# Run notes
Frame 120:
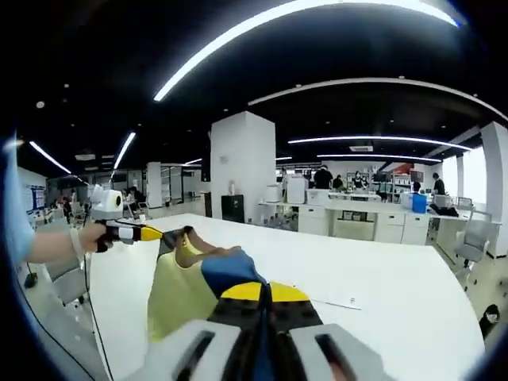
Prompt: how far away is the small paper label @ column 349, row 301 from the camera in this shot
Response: 0.36 metres

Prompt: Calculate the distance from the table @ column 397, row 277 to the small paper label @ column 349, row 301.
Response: 0.23 metres

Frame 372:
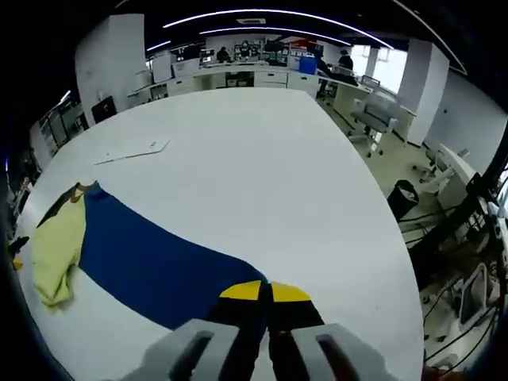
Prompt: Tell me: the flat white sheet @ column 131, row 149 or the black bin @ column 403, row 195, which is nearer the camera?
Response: the flat white sheet

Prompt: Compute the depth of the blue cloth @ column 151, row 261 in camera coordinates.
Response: 0.15 metres

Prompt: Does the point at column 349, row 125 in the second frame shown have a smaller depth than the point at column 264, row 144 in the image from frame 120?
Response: yes

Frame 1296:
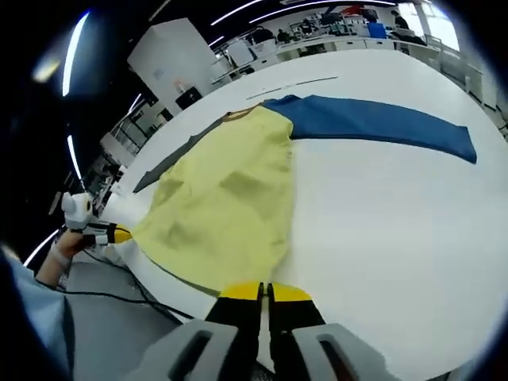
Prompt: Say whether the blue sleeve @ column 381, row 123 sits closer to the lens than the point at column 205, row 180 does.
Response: yes

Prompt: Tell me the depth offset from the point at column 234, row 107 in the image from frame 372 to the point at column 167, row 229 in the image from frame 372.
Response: -0.24 metres

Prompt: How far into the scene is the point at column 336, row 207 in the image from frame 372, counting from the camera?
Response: 0.21 metres

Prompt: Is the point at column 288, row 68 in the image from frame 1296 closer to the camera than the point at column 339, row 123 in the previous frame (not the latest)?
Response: yes

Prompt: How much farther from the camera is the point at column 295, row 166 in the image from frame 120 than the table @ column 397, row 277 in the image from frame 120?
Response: 5.01 metres

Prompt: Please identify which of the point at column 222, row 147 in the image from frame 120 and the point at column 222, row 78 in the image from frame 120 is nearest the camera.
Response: the point at column 222, row 78 in the image from frame 120

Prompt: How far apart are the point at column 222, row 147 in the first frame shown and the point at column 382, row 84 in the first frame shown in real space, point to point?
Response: 3.29 metres

